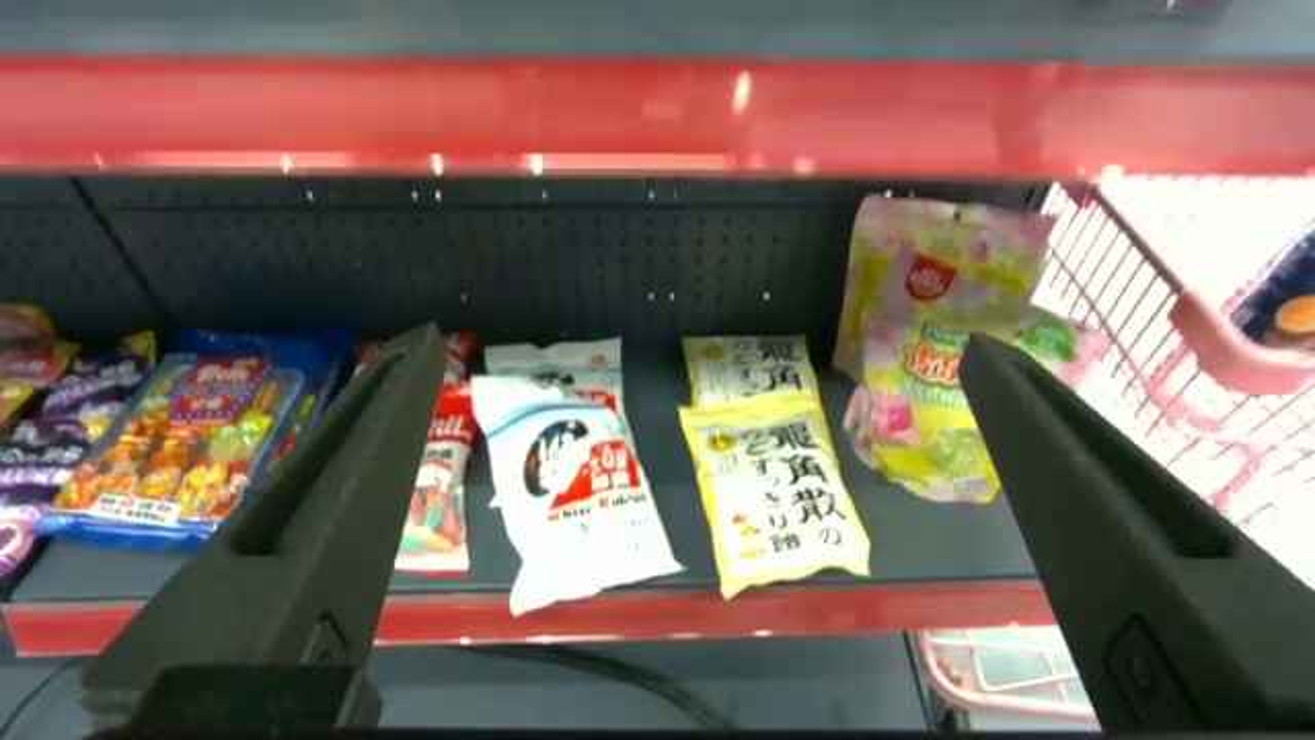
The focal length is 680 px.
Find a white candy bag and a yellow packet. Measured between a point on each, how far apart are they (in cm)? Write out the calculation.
White candy bag: at (572, 496), depth ≈ 52.4 cm
Yellow packet: at (777, 506), depth ≈ 54.4 cm
Gap in the image plane ≈ 16.3 cm
Depth gap = 54.4 − 52.4 = 2.0 cm
Straight-line distance = √(gap in the image plane² + depth gap²) = √(16.3² + 2.0²) = 16.4 cm
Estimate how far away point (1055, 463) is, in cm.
10.0
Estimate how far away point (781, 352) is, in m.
0.66
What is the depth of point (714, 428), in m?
0.60
